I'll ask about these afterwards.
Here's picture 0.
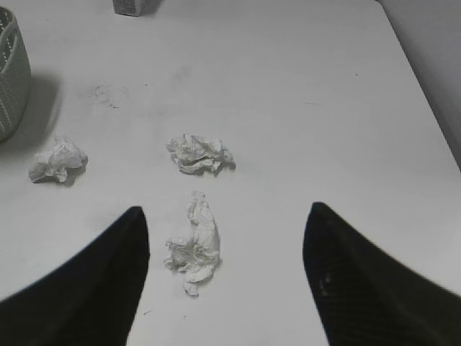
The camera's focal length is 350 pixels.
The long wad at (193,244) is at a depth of 0.300 meters.
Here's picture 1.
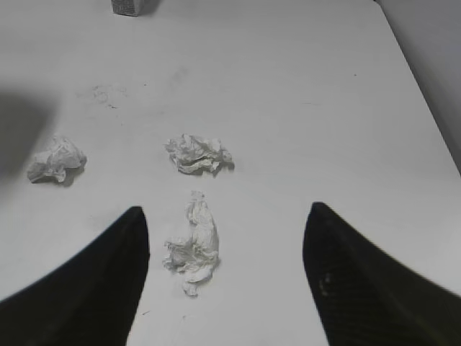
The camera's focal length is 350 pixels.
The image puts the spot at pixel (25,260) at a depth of 0.304 meters.
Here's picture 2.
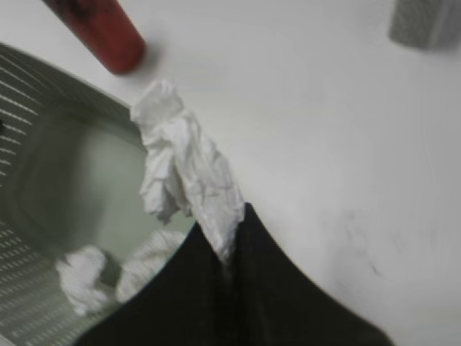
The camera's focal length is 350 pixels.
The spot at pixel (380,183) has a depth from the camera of 0.276 meters.
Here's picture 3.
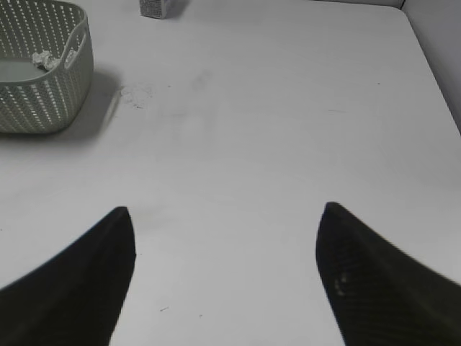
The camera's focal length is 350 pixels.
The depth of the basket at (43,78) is 0.327 meters.
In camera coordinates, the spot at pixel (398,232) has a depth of 0.339 meters.
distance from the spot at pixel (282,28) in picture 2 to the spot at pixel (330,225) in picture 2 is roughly 0.192 meters
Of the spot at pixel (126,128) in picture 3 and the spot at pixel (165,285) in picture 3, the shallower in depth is the spot at pixel (165,285) in picture 3.
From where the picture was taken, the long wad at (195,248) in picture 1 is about 0.300 meters away.
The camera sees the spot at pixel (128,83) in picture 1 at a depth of 0.442 meters.
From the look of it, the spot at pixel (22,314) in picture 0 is 0.064 meters from the camera.
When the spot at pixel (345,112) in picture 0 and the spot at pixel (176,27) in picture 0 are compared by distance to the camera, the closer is the spot at pixel (345,112) in picture 0.
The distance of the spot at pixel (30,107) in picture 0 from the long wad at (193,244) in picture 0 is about 0.262 meters.
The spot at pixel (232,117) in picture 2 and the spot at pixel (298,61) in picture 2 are 0.081 meters apart.
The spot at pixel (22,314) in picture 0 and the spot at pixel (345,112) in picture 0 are 0.416 meters apart.
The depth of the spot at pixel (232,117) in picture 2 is 0.323 meters.
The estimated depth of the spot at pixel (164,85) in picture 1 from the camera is 0.444 meters.
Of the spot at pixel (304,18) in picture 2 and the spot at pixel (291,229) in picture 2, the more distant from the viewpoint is the spot at pixel (304,18) in picture 2.
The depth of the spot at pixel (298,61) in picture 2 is 0.327 meters.
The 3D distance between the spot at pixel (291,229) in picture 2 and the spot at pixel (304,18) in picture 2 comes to 0.201 meters.
